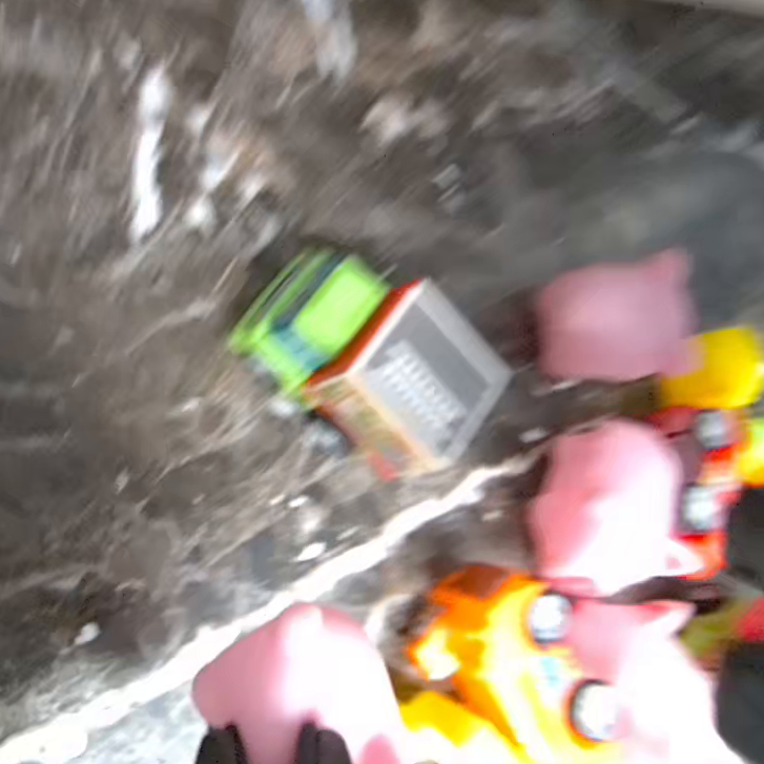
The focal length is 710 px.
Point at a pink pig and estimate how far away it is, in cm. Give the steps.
Pixel: (618, 316)
Opposite edges: (538, 333), (694, 308)
Apparent size = √((694 − 538)² + (333 − 308)²) = 158 px
Real size ≈ 4.5 cm
Depth = focal length × real size ÷ apparent size = 710 × 4.5 ÷ 158 = 20.2 cm
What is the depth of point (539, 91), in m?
0.224
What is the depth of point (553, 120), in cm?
22.5
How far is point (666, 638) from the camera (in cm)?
17.8
